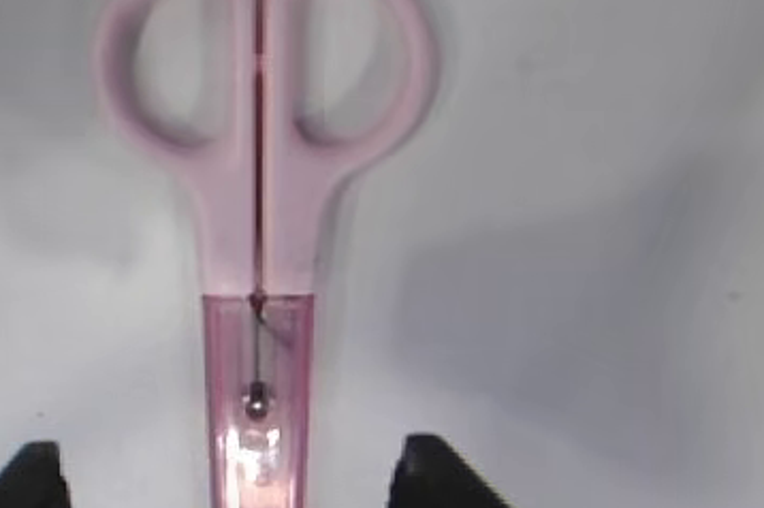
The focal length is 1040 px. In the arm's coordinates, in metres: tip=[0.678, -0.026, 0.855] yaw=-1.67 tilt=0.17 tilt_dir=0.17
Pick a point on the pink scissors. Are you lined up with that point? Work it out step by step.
Pink scissors: pixel (261, 267)
Going straight down, the gripper lands at: (231, 315)
Offset right in the picture ≈ 0.005 m
Offset up in the picture ≈ 0.009 m
Picture right, in the arm's axes = (cos(yaw), sin(yaw)) = (cos(-1.67), sin(-1.67)) = (-0.099, -0.995)
Picture up, in the arm's axes = (-sin(yaw), cos(yaw)) = (0.995, -0.099)
Move = offset right · picture right + offset up · picture up = 0.005 · (-0.099, -0.995) + 0.009 · (0.995, -0.099) = (0.008, -0.006) m
Target = tip + move = (0.678, -0.026) + (0.008, -0.006) = (0.686, -0.032) m
Distance to move = √(0.008² + (-0.006)²) = 0.010 m
Lined up (within 0.02 m)? 0.010 < 0.02, so yes
